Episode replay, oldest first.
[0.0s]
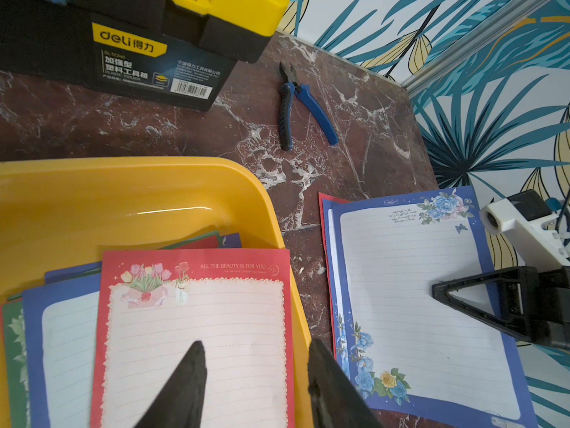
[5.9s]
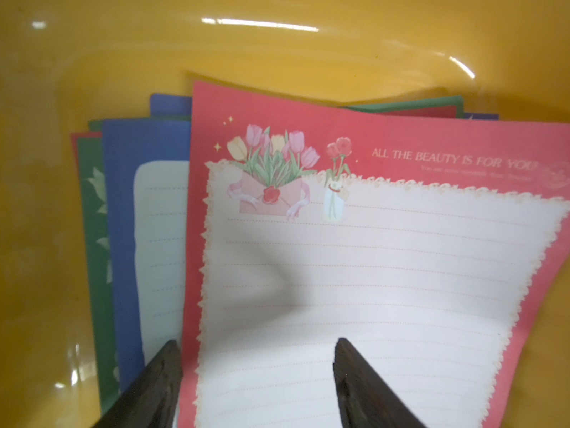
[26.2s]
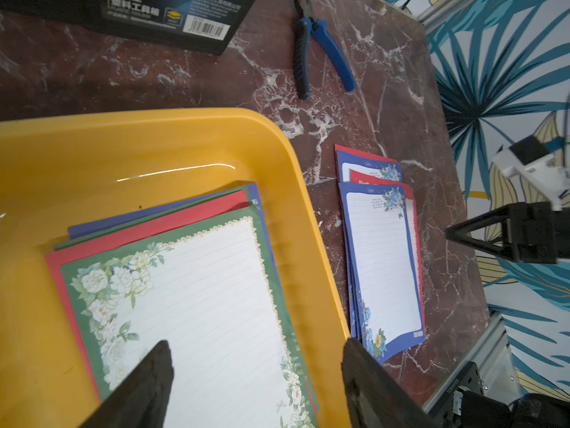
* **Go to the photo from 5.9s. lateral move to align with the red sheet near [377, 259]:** Right by 6 cm
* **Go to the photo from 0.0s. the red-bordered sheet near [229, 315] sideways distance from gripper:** Left by 3 cm
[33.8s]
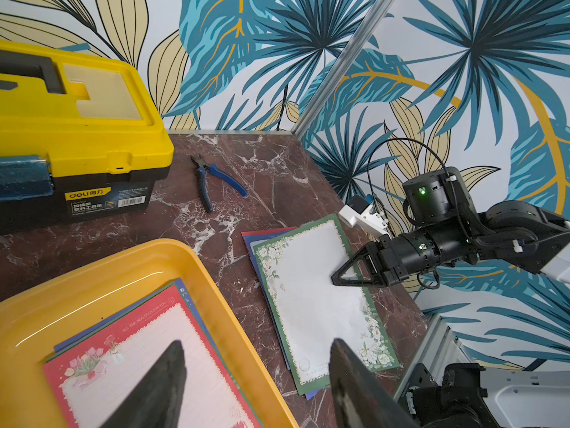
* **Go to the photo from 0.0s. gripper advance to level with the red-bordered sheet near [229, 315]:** 10 cm
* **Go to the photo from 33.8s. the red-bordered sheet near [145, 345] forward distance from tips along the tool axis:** 16 cm
